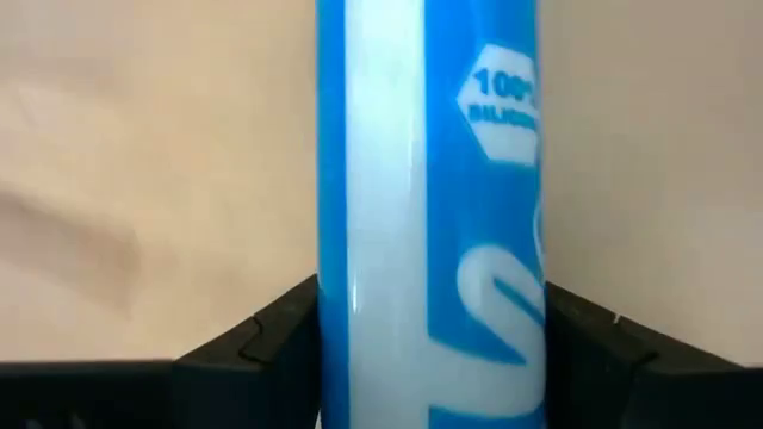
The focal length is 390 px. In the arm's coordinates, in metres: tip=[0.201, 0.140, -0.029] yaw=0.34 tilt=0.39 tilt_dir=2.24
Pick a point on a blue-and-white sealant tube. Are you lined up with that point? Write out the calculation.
Blue-and-white sealant tube: pixel (433, 293)
Where the gripper would land: (420, 282)
Error right in the image ≈ 0.004 m
Error up in the image ≈ 0.004 m
Image right, in the arm's axes = (cos(yaw), sin(yaw)) = (cos(0.34), sin(0.34)) = (0.943, 0.333)
Image up, in the arm's axes = (-sin(yaw), cos(yaw)) = (-0.333, 0.943)
Move = error right × image right + error up × image up = 0.004 × (0.943, 0.333) + 0.004 × (-0.333, 0.943) = (0.002, 0.005) m
Goal = tip + move = (0.201, 0.140) + (0.002, 0.005) = (0.203, 0.145) m
Length of the move = √(0.002² + 0.005²) = 0.005 m
Lined up (within 0.02 m)? 0.005 < 0.02, so yes
